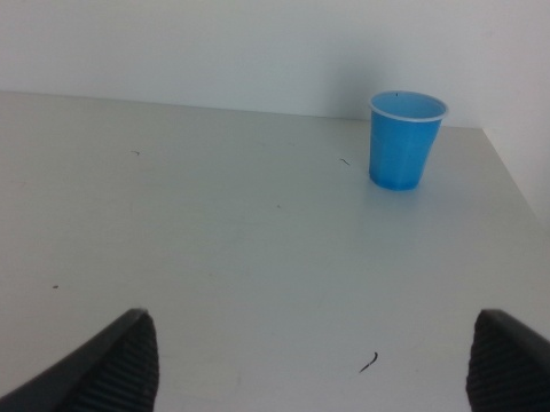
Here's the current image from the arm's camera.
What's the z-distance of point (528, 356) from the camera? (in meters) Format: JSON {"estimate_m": 0.092}
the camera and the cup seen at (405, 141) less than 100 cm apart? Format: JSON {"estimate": true}
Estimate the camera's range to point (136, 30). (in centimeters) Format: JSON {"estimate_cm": 60.3}
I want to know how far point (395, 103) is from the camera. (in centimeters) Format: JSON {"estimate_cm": 49.2}
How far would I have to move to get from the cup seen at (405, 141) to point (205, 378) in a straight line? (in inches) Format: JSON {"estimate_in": 10.5}
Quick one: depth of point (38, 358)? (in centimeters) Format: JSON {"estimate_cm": 30.0}
